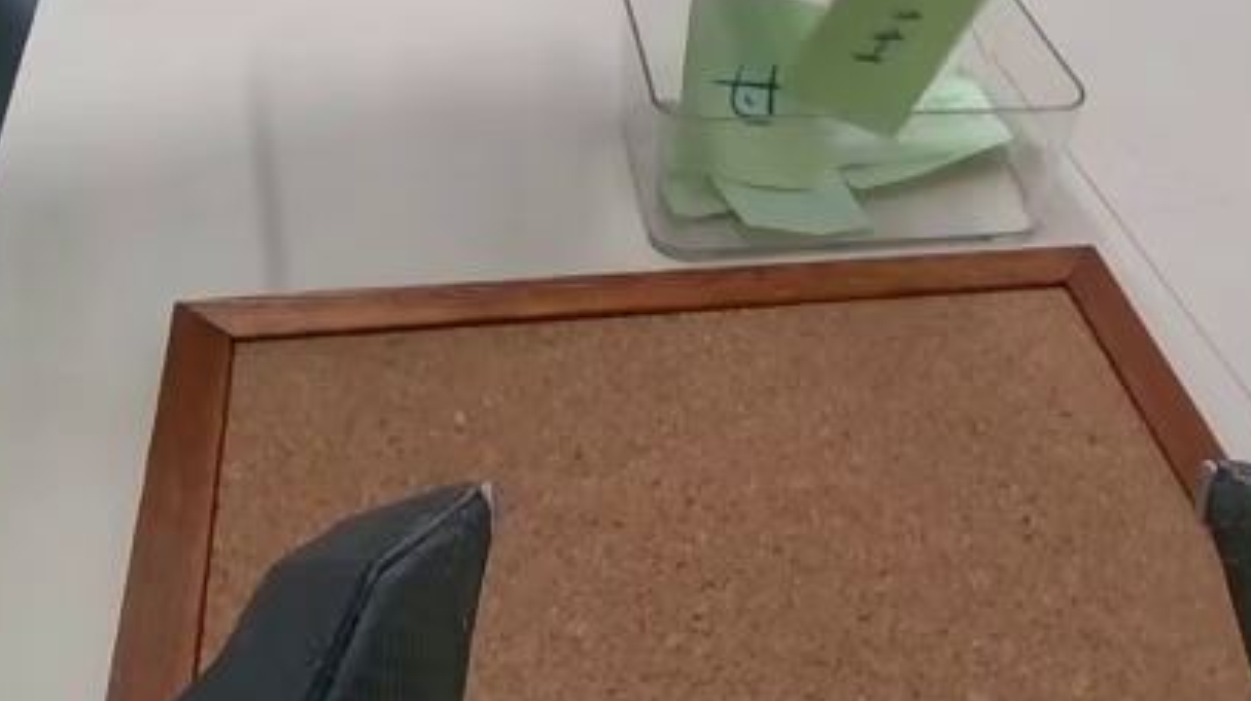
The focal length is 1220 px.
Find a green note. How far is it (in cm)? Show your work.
Position in the image: (906, 7)
Endpoints: (834, 2), (941, 70)
Size in pixels = √((941 - 834)² + (70 - 2)²) = 127 px
Actual size ≈ 4.5 cm
Distance from the camera = focal length · actual size / size in pixels = 1220 · 4.5 / 127 = 43.2 cm
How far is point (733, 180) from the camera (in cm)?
41.4
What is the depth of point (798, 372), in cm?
35.8
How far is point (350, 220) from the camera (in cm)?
40.7
